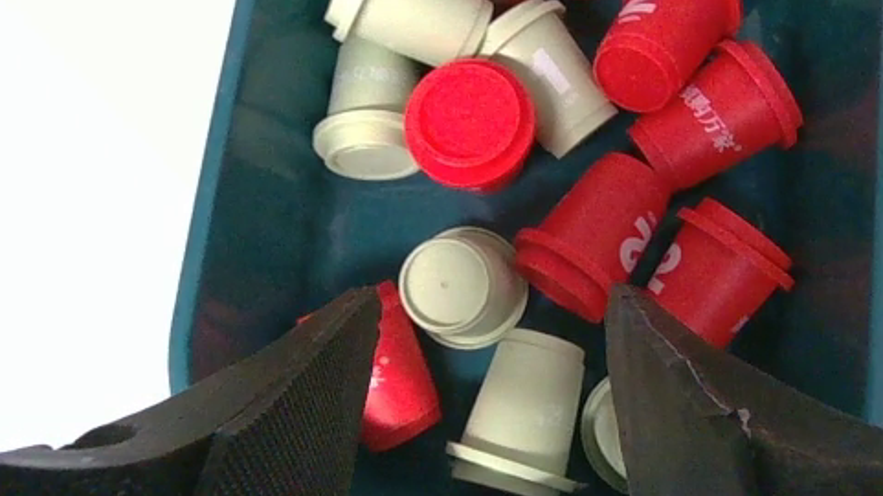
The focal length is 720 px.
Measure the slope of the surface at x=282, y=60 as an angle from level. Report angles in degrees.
around 85°
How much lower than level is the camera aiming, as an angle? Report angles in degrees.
around 76°
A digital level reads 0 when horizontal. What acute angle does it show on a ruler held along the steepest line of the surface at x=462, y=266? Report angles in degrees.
around 7°
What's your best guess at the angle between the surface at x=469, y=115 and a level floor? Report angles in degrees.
around 2°
